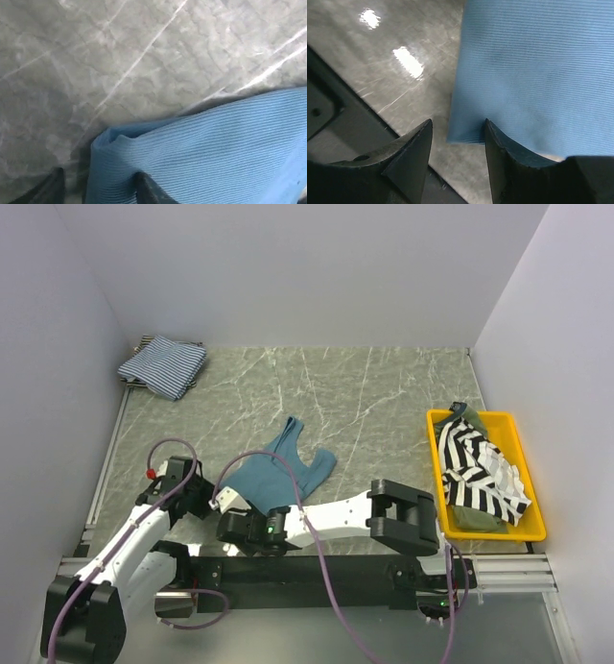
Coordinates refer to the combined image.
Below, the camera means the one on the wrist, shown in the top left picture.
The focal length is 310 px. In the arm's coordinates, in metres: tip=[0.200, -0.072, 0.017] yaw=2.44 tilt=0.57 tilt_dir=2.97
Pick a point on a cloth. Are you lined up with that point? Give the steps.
Cloth: at (214, 155)
Spot straight below the gripper: (99, 177)
Gap right in the image ≈ 0.065 m
Gap up in the image ≈ -0.003 m
Image right, in the arm's axes = (cos(yaw), sin(yaw)) = (cos(2.44), sin(2.44)) = (-0.764, 0.645)
Image up, in the arm's axes = (-sin(yaw), cos(yaw)) = (-0.645, -0.764)
Move = gap right × image right + gap up × image up = 0.065 × (-0.764, 0.645) + (-0.003) × (-0.645, -0.764) = (-0.048, 0.044) m
Goal = tip + move = (0.200, -0.072) + (-0.048, 0.044) = (0.152, -0.028) m
Length of the move = √((-0.048)² + 0.044²) = 0.065 m
Lined up (within 0.02 m)? 0.065 ≥ 0.02, so no
